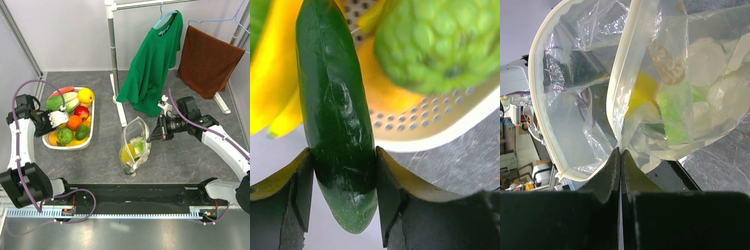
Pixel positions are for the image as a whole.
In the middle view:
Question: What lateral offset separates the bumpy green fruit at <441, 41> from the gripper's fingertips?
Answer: Right 4.6 cm.

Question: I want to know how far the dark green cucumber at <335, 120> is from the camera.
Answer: Approximately 11.3 cm.

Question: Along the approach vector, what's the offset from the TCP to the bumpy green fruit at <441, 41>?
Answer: Approximately 1.0 cm.

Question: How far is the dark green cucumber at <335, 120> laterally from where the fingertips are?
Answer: Left 0.6 cm.

